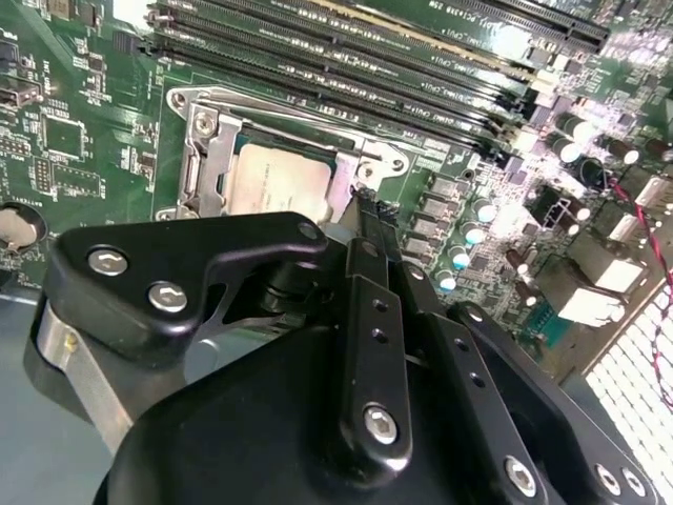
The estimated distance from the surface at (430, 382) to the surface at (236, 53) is 5.3 inches.
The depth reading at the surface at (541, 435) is 3.5 inches.
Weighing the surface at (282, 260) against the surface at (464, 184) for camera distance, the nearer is the surface at (282, 260).
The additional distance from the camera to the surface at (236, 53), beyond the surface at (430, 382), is 2.7 inches.
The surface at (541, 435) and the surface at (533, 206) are 5.1 inches apart.
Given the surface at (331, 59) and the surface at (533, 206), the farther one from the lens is the surface at (533, 206).
